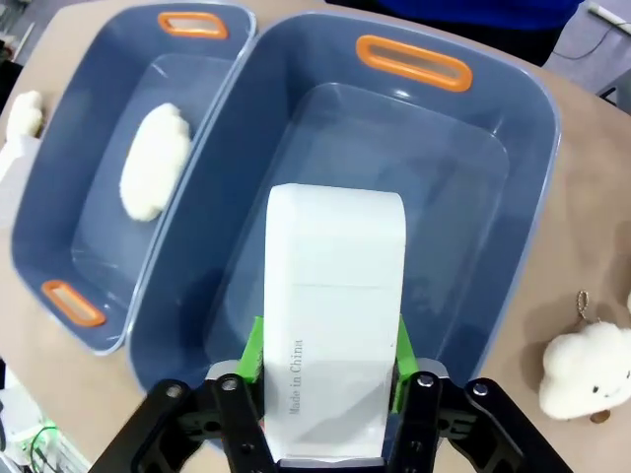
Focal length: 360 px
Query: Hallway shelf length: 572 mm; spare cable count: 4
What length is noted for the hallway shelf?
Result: The hallway shelf is noted as 572 mm long.
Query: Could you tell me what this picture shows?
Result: A gripper with green-edged fingers holds a white box-like object above blue-grey bins with orange-trimmed handles, with soft white plush toys in and around them.
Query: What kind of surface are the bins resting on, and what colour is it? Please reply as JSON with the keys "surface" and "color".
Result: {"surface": "table", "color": "tan"}
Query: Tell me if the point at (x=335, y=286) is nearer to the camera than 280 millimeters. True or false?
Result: True
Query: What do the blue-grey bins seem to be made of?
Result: They seem to be made of smooth plastic.
